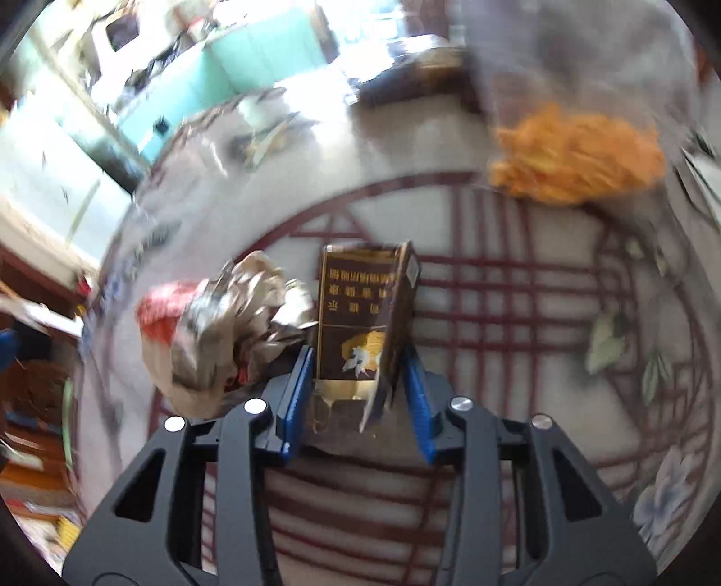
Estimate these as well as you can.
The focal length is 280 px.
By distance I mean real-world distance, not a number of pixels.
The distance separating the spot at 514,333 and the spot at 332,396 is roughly nine centimetres.
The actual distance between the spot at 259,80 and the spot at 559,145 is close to two hundred sixty-eight centimetres.
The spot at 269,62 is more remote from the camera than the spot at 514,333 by one hundred fifty-nine centimetres.
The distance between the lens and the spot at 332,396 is eleven centimetres.
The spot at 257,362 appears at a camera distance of eleven centimetres.
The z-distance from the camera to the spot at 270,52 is one hundred sixty-two centimetres.
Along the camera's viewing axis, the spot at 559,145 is twelve centimetres out.
